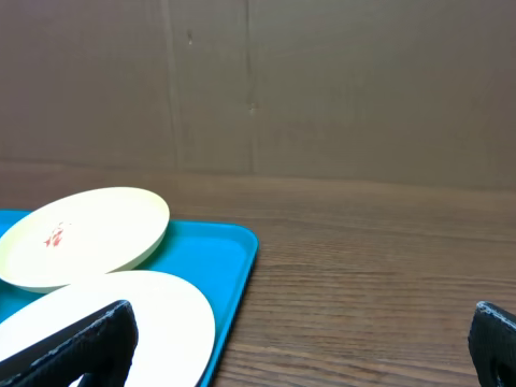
Measured from the gripper's fingertips, which is farther: the yellow-green plate at (82, 237) or the tray at (224, 253)?

the yellow-green plate

In the camera image, which side of the white plate at (171, 323) is the hand on: right or left?

right

vertically in the picture, does the white plate at (171, 323) go down or up to reach the tray at (224, 253)?

up

Would the gripper's fingertips pass the white plate at (171, 323) on a forward move of 7 centimetres?

no

